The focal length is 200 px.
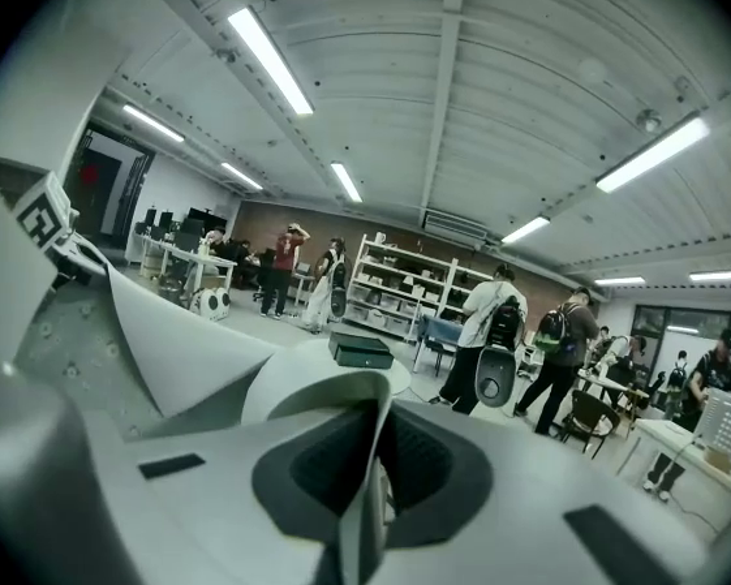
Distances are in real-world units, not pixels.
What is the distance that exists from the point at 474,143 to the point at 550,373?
263.5cm

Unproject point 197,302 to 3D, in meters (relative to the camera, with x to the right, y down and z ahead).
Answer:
(-1.960, 0.101, 1.914)

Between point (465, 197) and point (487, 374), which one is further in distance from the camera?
point (465, 197)

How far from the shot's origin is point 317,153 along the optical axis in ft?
9.453

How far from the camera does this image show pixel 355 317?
4.177 m

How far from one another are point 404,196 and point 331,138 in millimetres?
1759

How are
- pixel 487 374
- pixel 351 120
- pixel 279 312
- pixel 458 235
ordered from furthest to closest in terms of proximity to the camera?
1. pixel 458 235
2. pixel 279 312
3. pixel 351 120
4. pixel 487 374

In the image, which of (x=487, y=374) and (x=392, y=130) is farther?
(x=392, y=130)

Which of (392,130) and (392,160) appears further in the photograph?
(392,160)

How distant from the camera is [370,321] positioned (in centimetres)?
404.2

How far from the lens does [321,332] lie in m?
3.194

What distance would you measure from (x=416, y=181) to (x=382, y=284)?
6.896 feet

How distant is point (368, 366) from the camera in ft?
2.411

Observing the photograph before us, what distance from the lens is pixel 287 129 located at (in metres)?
2.214

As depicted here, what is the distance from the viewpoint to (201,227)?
2229 mm

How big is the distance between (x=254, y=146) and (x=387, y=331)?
4.439m

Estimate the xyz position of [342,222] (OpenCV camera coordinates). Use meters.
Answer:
(-0.588, -1.744, 4.723)

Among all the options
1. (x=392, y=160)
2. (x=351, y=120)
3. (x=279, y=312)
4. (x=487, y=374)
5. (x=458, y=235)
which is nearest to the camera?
(x=487, y=374)

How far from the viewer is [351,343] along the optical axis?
0.780m

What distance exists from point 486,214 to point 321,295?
3.265 meters

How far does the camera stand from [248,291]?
4523 millimetres

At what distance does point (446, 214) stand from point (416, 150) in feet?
4.846

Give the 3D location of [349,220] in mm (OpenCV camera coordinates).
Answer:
(-393, -1766, 4693)
